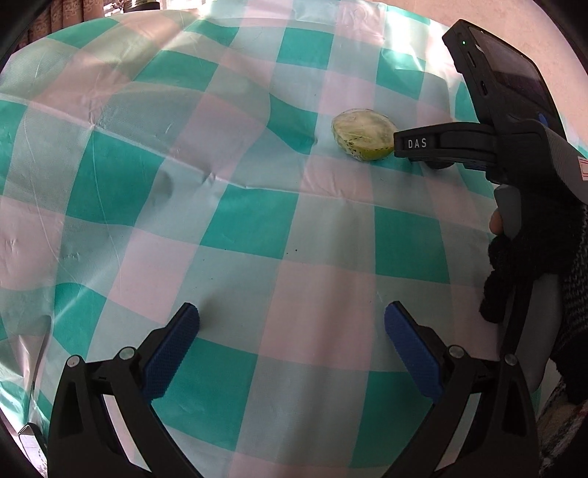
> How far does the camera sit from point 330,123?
0.21 m
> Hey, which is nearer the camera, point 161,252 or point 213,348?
point 213,348
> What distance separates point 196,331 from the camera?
0.10 m
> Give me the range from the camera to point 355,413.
0.08 m
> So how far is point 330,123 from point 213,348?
0.22 m
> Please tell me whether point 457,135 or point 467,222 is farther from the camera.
point 467,222
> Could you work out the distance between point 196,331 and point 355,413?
0.09 m
